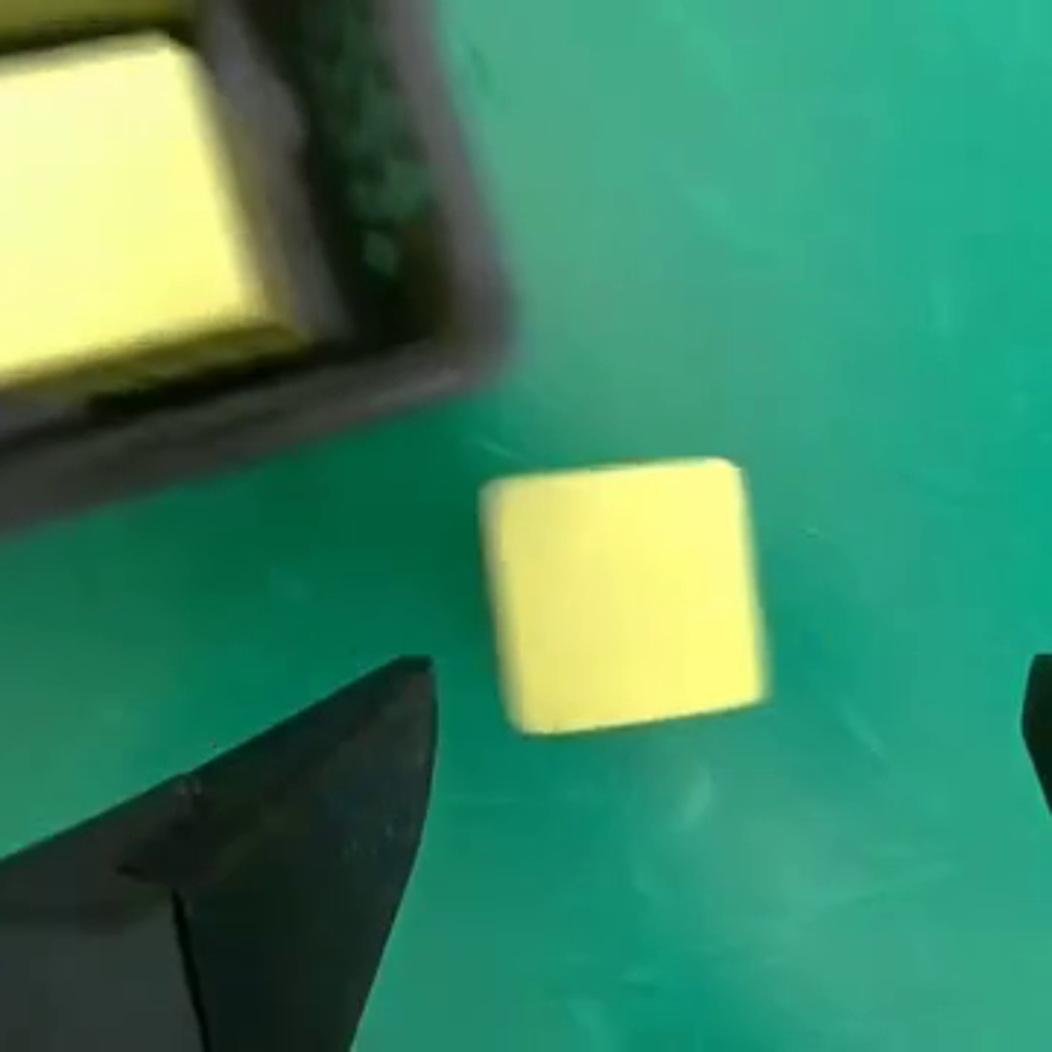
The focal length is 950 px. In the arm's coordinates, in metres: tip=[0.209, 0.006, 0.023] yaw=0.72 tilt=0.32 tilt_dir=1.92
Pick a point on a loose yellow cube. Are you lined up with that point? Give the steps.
Loose yellow cube: at (623, 594)
Going straight down, the gripper lands at: (735, 695)
Error right in the picture ~ -0.015 m
Error up in the picture ~ 0.013 m
Picture right, in the arm's axes = (cos(yaw), sin(yaw)) = (cos(0.72), sin(0.72)) = (0.752, 0.659)
Picture up, in the arm's axes = (-sin(yaw), cos(yaw)) = (-0.659, 0.752)
Move = error right * picture right + error up * picture up = -0.015 * (0.752, 0.659) + 0.013 * (-0.659, 0.752) = (-0.020, 0.000) m
Target = tip + move = (0.209, 0.006) + (-0.020, 0.000) = (0.189, 0.006) m
Length of the move = sqrt((-0.020)**2 + 0.000**2) = 0.02000 m
Lined up (within 0.02 m)? 0.02000 >= 0.02, so no
